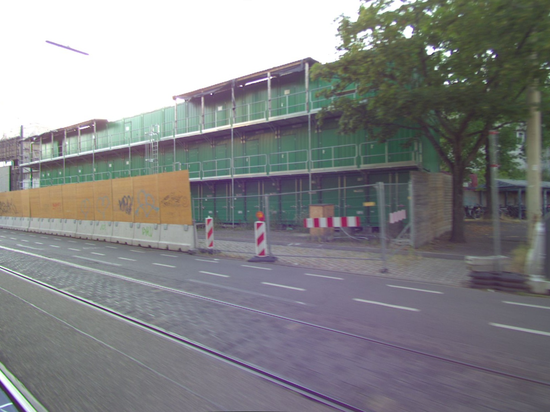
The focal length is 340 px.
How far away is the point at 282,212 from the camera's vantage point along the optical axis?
19.2 m

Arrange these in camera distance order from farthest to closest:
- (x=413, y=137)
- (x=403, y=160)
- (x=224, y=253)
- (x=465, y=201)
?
(x=403, y=160)
(x=413, y=137)
(x=465, y=201)
(x=224, y=253)

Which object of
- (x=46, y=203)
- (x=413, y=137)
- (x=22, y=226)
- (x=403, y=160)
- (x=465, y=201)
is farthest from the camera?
(x=22, y=226)

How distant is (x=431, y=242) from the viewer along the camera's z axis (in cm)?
1212

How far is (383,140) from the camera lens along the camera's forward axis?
48.6 feet

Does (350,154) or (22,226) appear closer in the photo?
(350,154)

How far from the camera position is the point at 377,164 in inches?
604

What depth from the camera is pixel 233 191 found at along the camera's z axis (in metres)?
21.0

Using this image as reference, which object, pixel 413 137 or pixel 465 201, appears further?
pixel 413 137

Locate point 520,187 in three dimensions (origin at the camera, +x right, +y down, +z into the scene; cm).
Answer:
(1931, -141, 2865)

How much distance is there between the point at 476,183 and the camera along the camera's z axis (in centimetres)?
2894

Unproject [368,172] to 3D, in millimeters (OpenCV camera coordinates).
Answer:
(4407, -1573, 16703)

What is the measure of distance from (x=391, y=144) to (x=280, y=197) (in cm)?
636

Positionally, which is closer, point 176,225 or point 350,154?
point 176,225

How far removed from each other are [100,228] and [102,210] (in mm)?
916

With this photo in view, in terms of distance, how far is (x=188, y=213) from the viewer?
12497 millimetres

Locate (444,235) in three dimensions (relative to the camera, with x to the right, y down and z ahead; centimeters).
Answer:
(661, 110, 1397)

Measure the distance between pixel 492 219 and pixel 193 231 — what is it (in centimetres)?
1670

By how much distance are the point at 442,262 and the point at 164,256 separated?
795cm

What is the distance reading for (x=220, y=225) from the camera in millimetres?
21451

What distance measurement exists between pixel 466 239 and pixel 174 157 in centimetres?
1704

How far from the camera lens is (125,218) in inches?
603

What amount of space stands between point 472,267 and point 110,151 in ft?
84.3
